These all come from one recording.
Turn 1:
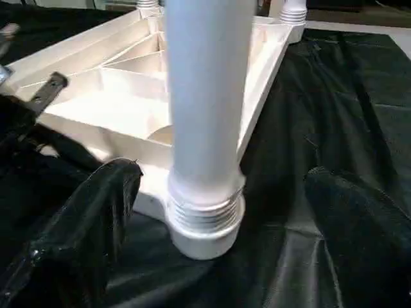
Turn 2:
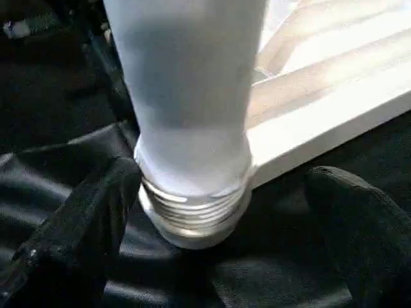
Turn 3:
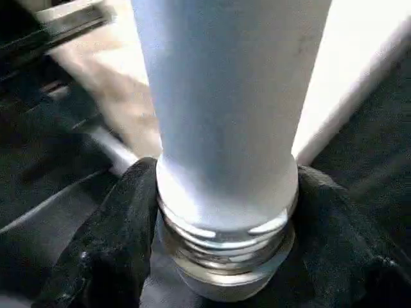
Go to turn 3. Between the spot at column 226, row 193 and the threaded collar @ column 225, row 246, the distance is 1.9 cm.
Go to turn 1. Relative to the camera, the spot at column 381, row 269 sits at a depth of 6.5 cm.
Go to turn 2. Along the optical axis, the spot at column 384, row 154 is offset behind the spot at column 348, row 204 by 13.8 cm.
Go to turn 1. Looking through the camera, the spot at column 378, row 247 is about 6.6 cm away.
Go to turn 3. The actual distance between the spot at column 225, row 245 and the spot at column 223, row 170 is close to 2.7 cm.
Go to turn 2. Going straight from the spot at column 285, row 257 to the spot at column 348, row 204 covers 10.8 cm.
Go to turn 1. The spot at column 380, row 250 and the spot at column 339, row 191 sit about 2.1 cm from each other.
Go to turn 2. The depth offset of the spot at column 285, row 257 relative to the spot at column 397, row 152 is -4.7 cm.
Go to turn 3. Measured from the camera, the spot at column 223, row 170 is 6.5 cm away.
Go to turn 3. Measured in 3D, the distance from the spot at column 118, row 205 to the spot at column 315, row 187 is 6.1 cm.
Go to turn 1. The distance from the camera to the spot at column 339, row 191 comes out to 8.2 cm.
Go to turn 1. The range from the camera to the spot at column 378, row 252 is 6.6 cm.
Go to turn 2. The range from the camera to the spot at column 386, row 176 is 20.1 cm.
